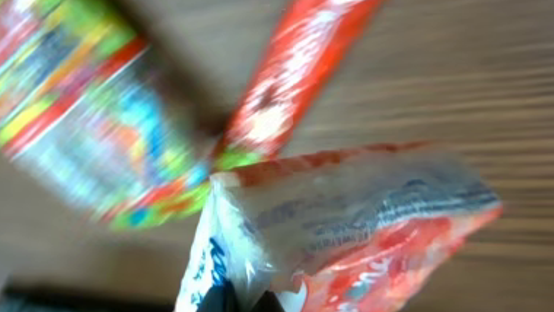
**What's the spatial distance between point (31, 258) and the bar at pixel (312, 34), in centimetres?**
39.9 cm

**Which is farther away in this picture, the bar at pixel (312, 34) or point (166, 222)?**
point (166, 222)

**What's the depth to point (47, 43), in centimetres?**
20.5 cm

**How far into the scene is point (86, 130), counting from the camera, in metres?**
0.243 m

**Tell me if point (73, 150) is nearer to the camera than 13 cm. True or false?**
false

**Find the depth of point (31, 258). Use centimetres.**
45.5 cm

